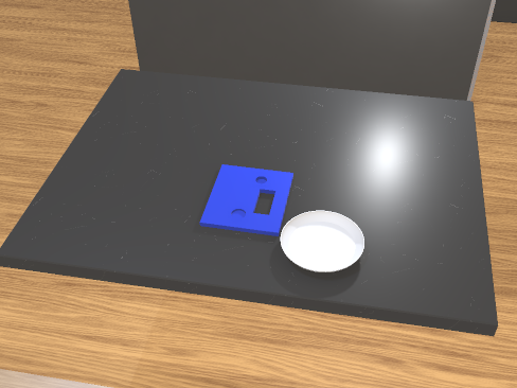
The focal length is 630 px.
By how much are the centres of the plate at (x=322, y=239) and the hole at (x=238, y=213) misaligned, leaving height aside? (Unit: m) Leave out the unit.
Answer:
0.153
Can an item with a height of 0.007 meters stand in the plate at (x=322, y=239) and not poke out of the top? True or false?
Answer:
true
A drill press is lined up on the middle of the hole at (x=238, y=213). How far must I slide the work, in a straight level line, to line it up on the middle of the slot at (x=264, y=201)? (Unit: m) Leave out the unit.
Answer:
0.053
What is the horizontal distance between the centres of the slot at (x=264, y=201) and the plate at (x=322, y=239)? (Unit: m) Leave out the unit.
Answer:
0.135
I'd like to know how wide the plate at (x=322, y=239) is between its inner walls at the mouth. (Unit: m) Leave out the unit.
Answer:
0.132
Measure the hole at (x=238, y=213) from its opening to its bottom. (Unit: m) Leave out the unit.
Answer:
0.004
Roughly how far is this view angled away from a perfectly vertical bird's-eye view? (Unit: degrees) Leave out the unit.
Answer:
48
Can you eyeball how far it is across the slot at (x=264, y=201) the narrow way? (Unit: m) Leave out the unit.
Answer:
0.028
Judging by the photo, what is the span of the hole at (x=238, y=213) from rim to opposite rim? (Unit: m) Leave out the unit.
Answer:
0.025
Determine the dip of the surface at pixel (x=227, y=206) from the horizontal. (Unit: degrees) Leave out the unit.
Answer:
1
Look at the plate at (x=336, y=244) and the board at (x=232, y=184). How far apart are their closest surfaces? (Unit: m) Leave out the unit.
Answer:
0.009
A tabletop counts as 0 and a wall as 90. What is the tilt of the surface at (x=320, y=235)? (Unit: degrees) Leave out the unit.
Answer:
0
